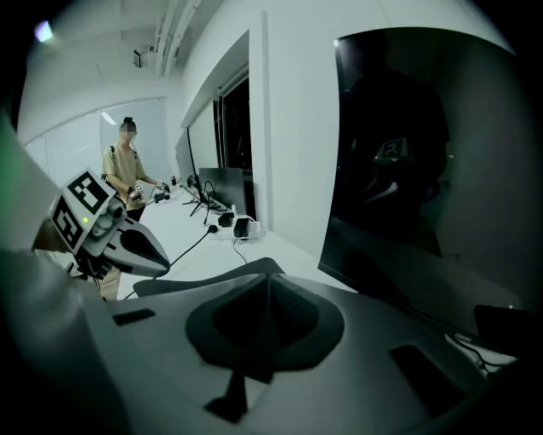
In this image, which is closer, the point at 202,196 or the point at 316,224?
the point at 316,224

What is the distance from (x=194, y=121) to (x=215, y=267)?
2.142 meters

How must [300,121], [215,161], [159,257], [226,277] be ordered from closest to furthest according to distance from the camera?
[159,257] < [226,277] < [300,121] < [215,161]

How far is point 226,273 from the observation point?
34.5 cm

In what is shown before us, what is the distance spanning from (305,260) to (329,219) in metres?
0.243

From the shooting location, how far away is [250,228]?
0.514 m

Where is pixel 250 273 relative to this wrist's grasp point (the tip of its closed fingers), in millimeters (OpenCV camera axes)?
(-52, 116, 239)

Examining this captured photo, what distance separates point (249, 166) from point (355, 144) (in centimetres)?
110.3

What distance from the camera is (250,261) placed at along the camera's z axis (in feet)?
1.282

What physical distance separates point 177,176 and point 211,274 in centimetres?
233.8

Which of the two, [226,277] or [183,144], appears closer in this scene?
[226,277]

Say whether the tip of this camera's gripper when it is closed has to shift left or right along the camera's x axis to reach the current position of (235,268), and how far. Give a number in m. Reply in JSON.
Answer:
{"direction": "left", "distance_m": 0.101}

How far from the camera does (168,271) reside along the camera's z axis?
16.2cm

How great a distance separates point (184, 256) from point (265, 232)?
0.331m

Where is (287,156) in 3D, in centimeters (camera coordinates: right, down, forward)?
(6.0, -21.7, 46.0)

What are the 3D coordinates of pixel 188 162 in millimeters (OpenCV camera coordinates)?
(-433, -269, 579)

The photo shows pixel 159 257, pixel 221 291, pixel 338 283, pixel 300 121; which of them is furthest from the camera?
pixel 300 121

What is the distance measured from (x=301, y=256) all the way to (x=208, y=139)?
157.6 cm

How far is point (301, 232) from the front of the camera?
1.694 ft

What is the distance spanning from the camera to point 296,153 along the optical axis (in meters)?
0.424

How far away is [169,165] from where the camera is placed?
184.8 centimetres

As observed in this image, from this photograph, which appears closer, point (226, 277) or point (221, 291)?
point (221, 291)

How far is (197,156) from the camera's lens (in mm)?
1733

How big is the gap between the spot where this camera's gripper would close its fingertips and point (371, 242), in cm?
14.7

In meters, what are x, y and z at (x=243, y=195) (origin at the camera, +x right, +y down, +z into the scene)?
(-0.129, -0.083, 0.572)

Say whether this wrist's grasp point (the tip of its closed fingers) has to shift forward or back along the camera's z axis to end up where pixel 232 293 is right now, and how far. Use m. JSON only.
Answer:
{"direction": "back", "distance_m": 0.038}

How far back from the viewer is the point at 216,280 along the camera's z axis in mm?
319
